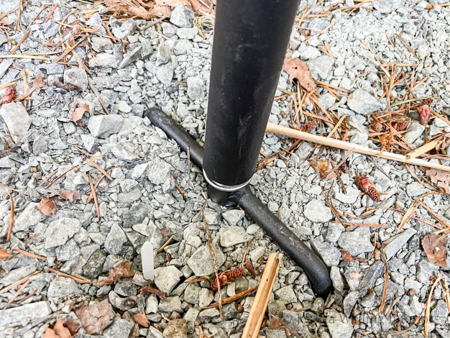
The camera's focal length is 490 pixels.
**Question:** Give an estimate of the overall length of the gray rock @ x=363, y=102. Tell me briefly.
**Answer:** Maybe 4.0 centimeters.

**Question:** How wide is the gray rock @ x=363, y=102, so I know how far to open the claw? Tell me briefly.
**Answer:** Best guess: 2.6 centimeters.

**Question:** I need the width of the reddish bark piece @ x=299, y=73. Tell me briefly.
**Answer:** 2.5 centimeters or so.

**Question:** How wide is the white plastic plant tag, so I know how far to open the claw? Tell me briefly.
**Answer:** About 1.0 centimeters across.

